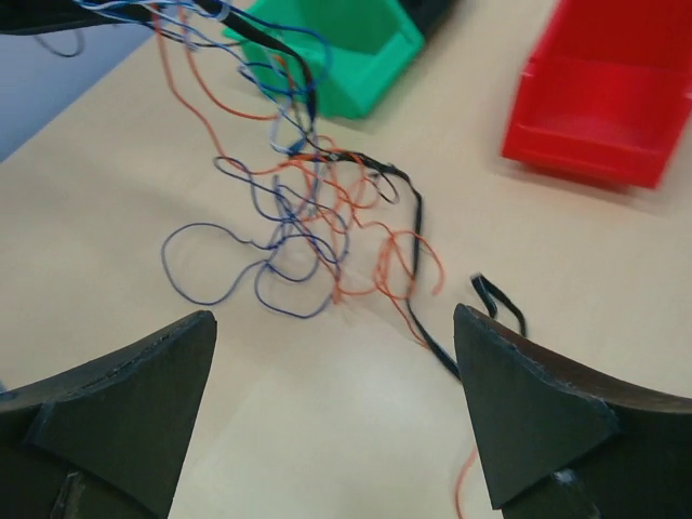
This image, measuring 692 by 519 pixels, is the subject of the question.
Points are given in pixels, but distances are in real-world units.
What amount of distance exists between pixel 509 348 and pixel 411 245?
27.2 cm

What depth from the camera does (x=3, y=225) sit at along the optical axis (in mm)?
500

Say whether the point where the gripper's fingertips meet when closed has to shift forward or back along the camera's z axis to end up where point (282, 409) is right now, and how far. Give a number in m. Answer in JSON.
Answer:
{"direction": "forward", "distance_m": 0.173}

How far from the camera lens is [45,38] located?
58.1 centimetres

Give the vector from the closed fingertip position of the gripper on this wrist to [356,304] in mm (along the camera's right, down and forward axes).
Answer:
(12, 15, 204)

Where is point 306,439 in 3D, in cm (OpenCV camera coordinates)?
(-3.0, 12.8, 30.7)

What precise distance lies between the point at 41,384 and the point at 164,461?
1.50 inches

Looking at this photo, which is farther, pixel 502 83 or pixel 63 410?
pixel 502 83

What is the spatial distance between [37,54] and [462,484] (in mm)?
728

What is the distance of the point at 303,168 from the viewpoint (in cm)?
43.8

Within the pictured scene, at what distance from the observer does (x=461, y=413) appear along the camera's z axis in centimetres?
29.4

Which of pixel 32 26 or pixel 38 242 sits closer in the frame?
pixel 32 26

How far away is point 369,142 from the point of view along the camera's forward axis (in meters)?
0.44

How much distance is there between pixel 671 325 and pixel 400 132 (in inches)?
11.34

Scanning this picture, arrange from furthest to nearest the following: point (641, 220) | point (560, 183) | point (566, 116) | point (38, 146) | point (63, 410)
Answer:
1. point (38, 146)
2. point (566, 116)
3. point (560, 183)
4. point (641, 220)
5. point (63, 410)

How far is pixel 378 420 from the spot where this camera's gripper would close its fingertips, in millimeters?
182

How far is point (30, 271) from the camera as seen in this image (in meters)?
0.45

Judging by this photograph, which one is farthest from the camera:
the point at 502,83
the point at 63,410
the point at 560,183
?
the point at 502,83

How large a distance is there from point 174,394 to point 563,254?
0.32 m

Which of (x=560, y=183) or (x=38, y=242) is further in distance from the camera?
(x=38, y=242)

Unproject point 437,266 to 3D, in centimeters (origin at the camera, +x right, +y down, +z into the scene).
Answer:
(7.4, 0.3, 35.5)

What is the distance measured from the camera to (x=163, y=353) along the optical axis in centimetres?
10.7

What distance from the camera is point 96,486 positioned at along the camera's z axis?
79 millimetres

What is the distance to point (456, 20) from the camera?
0.52 m

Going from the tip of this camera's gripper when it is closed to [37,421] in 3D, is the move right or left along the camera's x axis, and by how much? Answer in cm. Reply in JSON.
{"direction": "left", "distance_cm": 4.2}

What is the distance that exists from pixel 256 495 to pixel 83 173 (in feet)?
1.44

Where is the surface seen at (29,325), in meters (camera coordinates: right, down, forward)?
(-0.313, 0.062, 0.414)
